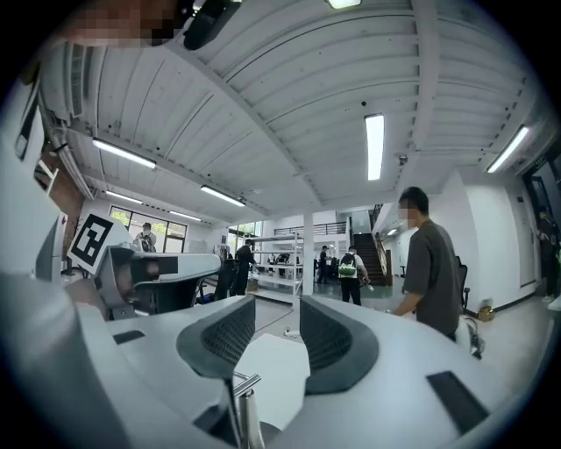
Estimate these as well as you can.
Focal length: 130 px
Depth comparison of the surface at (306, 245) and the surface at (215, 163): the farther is the surface at (306, 245).
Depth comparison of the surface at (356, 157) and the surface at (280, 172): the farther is the surface at (280, 172).
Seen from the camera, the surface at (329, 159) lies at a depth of two hundred twenty centimetres.
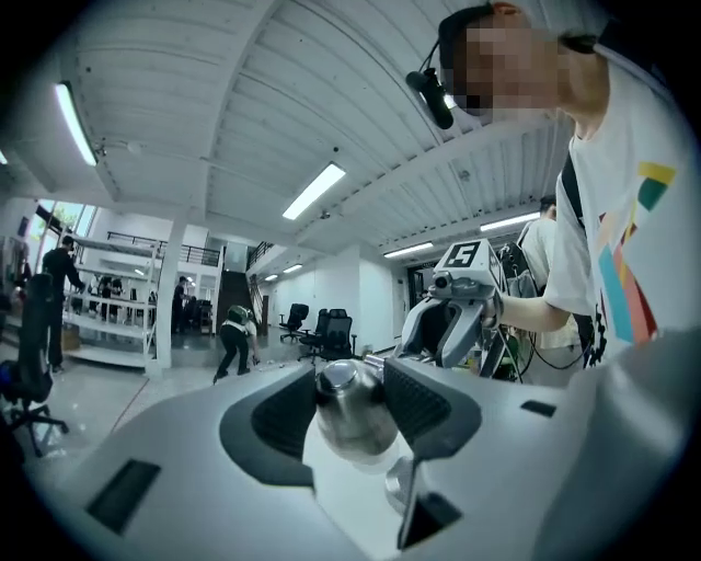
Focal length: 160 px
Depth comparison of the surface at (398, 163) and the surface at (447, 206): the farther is the surface at (447, 206).
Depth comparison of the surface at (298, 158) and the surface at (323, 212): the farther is the surface at (323, 212).
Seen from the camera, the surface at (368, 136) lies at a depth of one hundred fifty-four centimetres.
